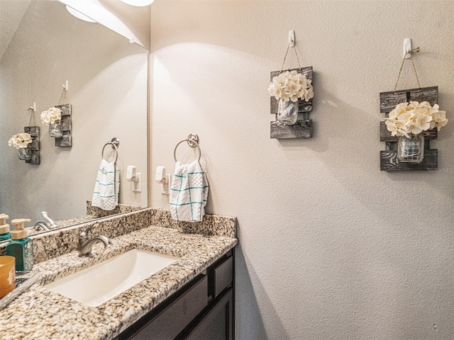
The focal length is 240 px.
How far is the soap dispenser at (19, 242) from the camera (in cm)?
82.1
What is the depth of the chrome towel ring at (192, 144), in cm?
137.4
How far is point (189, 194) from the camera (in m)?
1.31
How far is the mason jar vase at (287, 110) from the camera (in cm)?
108.6
